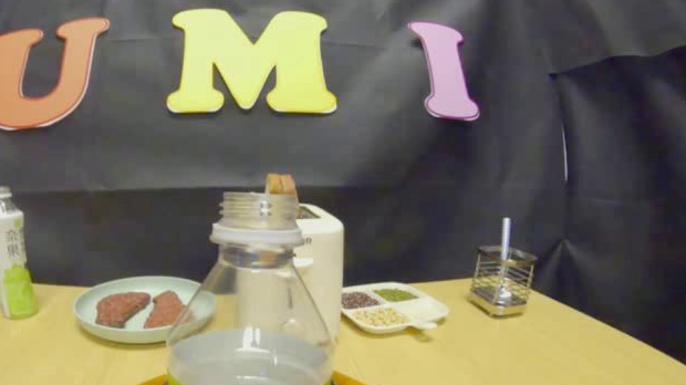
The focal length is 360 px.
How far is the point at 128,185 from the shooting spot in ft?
1.913

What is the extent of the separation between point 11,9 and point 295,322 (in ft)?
3.388

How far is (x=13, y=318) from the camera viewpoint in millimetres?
309

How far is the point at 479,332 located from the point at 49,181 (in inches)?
31.63

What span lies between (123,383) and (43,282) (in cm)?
46.7

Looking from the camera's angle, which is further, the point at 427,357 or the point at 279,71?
the point at 279,71

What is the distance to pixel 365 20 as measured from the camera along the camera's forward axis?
763 mm

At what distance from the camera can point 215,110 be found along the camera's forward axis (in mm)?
648

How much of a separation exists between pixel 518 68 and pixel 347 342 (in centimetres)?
94.1

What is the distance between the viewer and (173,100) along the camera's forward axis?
622 millimetres

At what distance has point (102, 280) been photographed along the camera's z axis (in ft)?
1.815

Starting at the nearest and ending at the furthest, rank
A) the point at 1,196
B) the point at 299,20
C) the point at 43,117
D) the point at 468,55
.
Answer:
1. the point at 1,196
2. the point at 43,117
3. the point at 299,20
4. the point at 468,55

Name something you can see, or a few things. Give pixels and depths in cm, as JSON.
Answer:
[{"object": "bottle", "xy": [249, 378], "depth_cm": 8.5}]

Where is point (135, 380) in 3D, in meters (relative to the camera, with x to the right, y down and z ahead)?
(-0.191, 0.208, 0.255)

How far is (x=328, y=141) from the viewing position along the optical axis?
716 millimetres

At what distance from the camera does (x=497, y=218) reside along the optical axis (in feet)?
2.776

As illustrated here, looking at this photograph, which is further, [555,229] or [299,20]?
[555,229]

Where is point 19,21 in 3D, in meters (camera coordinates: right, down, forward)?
(-0.706, -0.526, 0.479)
